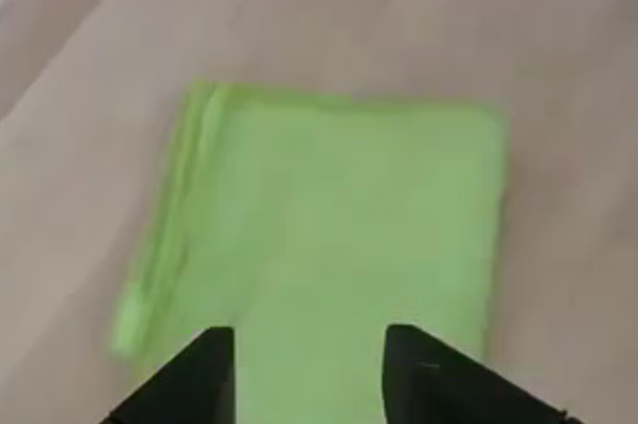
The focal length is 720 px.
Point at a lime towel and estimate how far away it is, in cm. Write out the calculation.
Location: (327, 255)
Edges: (146, 245), (493, 287)
Size in the image = √((493 - 146)² + (287 - 245)²) = 350 px
Actual size ≈ 15.2 cm
Distance from the camera = focal length · actual size / size in the image = 720 · 15.2 / 350 = 31.3 cm
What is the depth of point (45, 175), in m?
0.360
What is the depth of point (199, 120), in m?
0.345
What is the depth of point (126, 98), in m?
0.368
